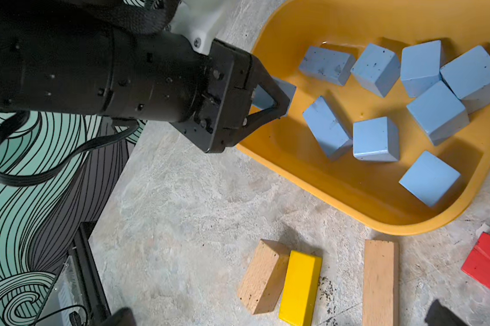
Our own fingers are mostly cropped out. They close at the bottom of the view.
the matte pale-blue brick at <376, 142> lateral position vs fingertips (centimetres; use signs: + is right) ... 8.2
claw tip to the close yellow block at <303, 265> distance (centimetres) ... 18.3
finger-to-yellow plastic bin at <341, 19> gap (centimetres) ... 28.0
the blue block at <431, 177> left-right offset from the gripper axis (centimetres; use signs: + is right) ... 11.1
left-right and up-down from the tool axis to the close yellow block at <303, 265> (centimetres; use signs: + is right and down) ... [2.6, 11.7]
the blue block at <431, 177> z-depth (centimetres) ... 21.0
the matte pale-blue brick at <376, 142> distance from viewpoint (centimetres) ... 24.1
